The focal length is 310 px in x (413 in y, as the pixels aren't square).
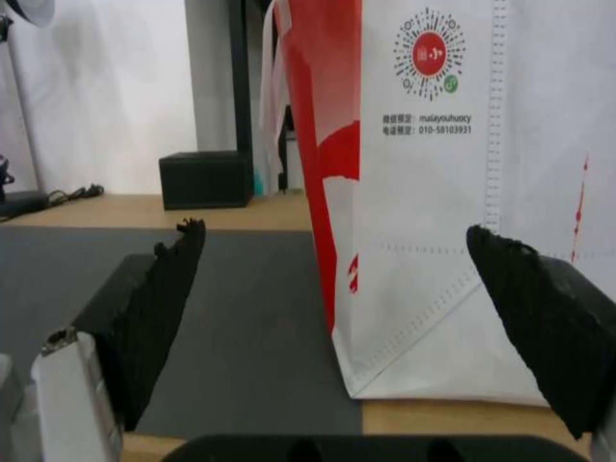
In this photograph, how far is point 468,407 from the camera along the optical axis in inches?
9.55

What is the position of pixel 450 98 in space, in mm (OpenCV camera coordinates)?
(92, -66, 205)

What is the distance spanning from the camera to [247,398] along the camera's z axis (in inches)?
10.10

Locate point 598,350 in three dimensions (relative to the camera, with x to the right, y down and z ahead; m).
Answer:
(0.066, 0.020, 0.072)

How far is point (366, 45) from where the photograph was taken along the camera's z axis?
0.209 metres

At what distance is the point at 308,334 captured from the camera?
1.074ft

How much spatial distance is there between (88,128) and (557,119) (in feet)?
3.632

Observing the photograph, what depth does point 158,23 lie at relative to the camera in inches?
32.39

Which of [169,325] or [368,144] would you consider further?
[368,144]

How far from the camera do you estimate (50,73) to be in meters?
0.918

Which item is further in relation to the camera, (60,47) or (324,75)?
(60,47)

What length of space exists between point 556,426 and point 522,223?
0.388 feet

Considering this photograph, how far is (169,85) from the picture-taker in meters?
0.854

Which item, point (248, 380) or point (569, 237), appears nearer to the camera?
point (569, 237)

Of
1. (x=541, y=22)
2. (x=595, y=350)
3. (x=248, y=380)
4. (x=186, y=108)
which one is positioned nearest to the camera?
(x=595, y=350)

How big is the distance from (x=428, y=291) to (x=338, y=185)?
87mm

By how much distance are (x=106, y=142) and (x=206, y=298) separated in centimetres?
75.6

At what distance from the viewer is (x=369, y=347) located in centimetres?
24.1

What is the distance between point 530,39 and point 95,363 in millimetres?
249

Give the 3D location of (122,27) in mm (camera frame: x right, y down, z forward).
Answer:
(-503, -415, 844)

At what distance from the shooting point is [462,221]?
8.39 inches

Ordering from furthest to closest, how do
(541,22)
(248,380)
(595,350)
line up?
(248,380), (541,22), (595,350)

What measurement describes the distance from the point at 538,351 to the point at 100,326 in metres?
0.113
